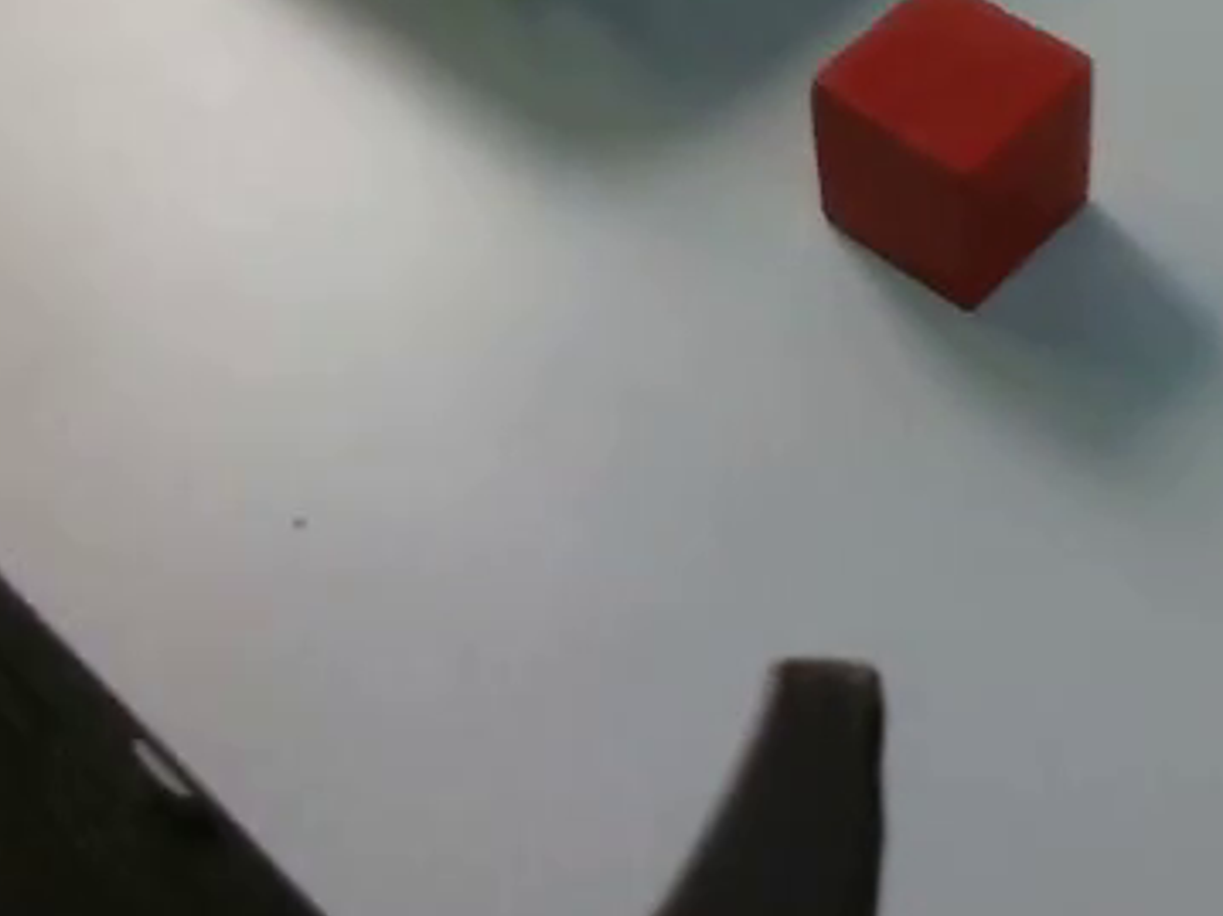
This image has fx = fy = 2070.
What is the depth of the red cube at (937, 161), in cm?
50.8
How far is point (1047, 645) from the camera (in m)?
0.448
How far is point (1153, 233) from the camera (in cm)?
52.4
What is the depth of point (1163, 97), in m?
0.555
